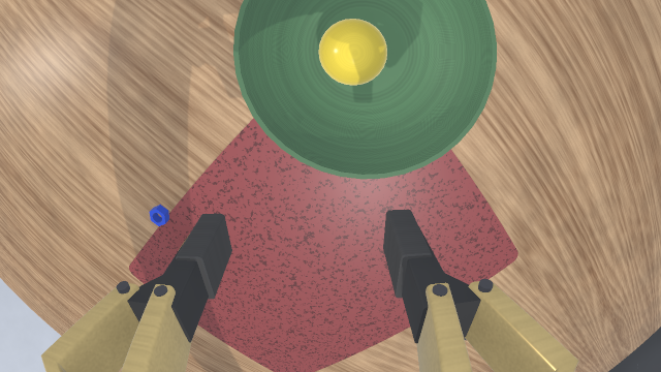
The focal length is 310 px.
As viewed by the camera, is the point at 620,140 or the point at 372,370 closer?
the point at 620,140

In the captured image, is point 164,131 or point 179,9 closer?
point 179,9

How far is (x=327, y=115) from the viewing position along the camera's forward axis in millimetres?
200

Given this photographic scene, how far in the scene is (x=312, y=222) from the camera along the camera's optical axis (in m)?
0.250

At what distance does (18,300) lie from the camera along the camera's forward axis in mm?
382

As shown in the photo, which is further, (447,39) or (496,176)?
(496,176)

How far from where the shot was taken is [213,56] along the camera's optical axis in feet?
0.641

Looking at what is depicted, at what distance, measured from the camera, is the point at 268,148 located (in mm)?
223

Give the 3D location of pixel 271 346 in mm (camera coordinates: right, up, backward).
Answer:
(-70, -188, -329)

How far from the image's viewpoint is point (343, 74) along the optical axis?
0.163 m

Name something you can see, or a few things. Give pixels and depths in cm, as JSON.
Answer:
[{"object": "nut", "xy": [157, 216], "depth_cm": 25.2}, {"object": "bowl", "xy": [382, 111], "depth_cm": 20.2}, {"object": "ball", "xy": [352, 52], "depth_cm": 15.2}]

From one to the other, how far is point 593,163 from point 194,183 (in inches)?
13.96

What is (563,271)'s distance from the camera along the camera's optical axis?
27.2 cm

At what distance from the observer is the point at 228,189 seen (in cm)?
23.9

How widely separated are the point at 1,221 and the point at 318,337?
49.7 cm

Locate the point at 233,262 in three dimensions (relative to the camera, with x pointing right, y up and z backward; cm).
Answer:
(-8.9, -7.1, -27.3)

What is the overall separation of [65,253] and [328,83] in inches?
14.97

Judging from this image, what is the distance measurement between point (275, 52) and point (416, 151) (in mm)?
105
